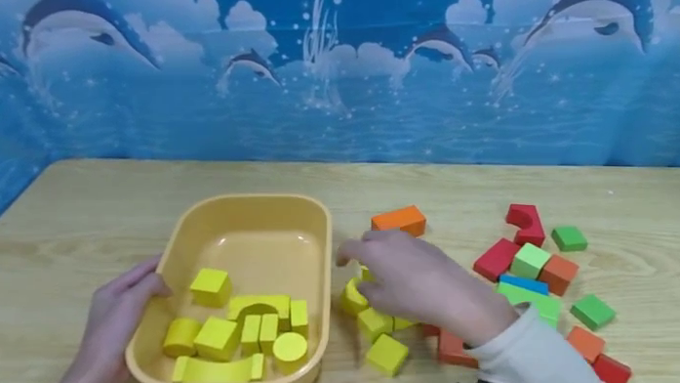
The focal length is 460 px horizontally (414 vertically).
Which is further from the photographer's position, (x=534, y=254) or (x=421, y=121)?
(x=421, y=121)

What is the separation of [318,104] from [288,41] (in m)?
0.10

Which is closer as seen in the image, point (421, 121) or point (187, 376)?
point (187, 376)

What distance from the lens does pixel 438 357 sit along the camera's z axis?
431 mm

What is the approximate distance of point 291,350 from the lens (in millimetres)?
409

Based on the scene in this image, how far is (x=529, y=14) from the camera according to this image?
500 mm

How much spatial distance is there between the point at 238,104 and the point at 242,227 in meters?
0.20

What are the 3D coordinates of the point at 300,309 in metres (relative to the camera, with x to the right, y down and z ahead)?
(-0.037, 0.125, 0.444)

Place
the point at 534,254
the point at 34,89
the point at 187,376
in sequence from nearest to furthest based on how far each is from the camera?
the point at 187,376, the point at 534,254, the point at 34,89

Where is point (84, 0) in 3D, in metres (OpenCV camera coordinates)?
(-0.283, -0.234, 0.523)

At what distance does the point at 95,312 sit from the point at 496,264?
395 millimetres

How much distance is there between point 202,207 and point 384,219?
0.20 m

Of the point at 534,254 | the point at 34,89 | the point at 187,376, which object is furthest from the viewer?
the point at 34,89

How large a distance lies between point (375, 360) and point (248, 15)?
418 millimetres

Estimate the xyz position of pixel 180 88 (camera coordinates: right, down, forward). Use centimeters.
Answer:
(-20.2, -14.4, 59.2)

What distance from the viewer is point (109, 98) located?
2.053ft

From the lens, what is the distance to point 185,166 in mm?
687

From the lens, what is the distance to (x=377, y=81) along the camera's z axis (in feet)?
1.91

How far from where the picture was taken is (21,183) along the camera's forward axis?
654 mm

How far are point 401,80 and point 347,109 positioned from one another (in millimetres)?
82

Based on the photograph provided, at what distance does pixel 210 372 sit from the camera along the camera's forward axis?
0.40 metres

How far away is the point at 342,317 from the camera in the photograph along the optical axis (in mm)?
470
